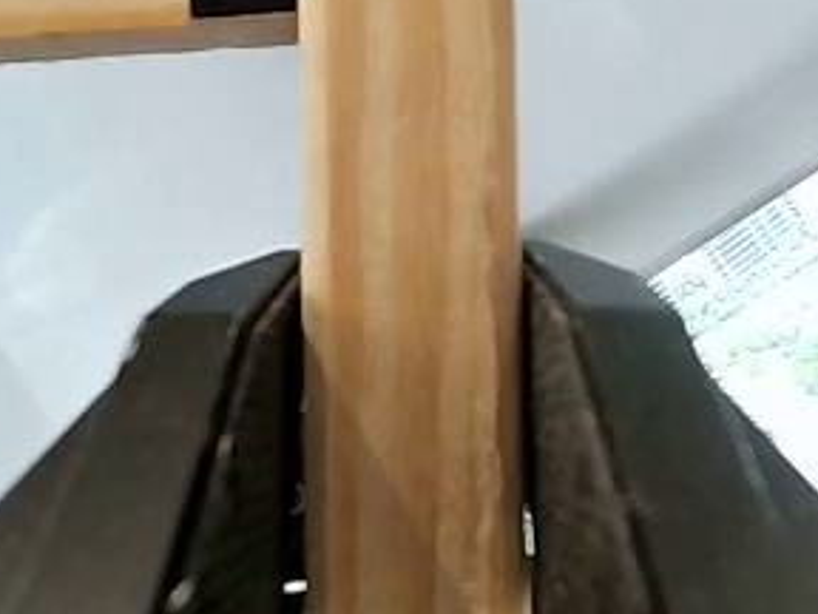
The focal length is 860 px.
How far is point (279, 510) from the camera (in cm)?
8.1
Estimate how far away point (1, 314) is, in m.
1.439
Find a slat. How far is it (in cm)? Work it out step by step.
Location: (413, 277)
Opposite edges: (307, 163), (511, 161)
Size in pixels = √((511 - 307)² + (163 - 161)²) = 204 px
Physical size ≈ 2.1 cm
Distance = focal length · physical size / size in pixels = 860 · 2.1 / 204 = 8.9 cm
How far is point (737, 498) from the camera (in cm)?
6.0
